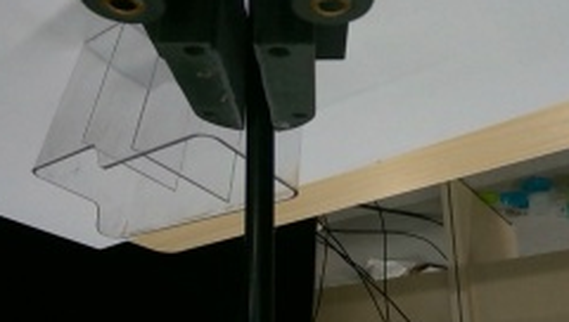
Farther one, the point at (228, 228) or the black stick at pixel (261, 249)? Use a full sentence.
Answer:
Measured from the camera, the farther of the point at (228, 228) and the black stick at pixel (261, 249) is the point at (228, 228).
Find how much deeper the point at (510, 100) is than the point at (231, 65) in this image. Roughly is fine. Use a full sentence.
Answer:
The extra depth of the point at (510, 100) over the point at (231, 65) is 227 millimeters.
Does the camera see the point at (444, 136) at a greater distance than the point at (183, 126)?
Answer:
Yes
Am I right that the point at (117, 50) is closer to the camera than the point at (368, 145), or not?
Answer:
Yes
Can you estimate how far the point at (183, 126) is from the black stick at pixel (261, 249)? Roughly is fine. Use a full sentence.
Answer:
A straight line from the black stick at pixel (261, 249) to the point at (183, 126) would be 95 millimeters long.
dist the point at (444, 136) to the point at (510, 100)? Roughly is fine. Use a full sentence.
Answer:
Between the point at (444, 136) and the point at (510, 100), the distance is 57 millimeters.
